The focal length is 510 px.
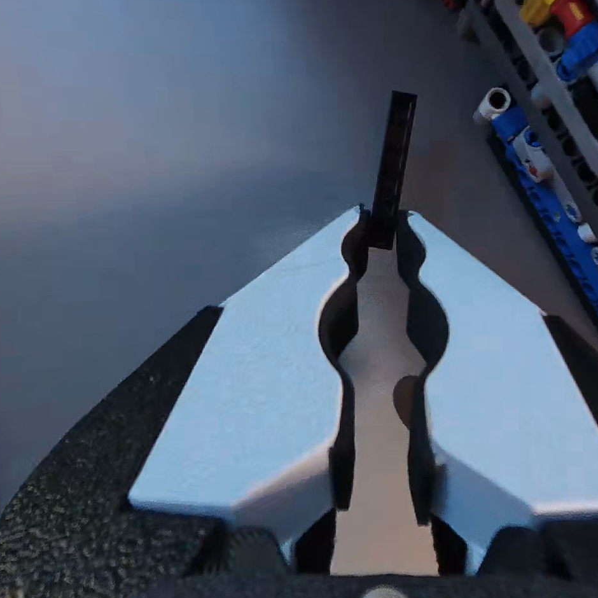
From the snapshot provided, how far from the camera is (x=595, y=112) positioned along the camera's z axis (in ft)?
0.347

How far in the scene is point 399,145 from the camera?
14.2 cm

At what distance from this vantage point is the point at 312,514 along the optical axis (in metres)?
0.076

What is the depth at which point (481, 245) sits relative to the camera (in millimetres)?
167

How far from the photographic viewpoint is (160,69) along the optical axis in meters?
0.187

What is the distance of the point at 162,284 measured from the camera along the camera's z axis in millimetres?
189

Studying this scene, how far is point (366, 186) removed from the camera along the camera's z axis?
0.174 m

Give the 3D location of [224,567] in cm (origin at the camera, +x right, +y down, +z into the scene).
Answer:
(-0.8, 3.1, 6.5)

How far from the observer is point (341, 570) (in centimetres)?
17.9

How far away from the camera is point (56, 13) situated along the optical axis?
0.193m
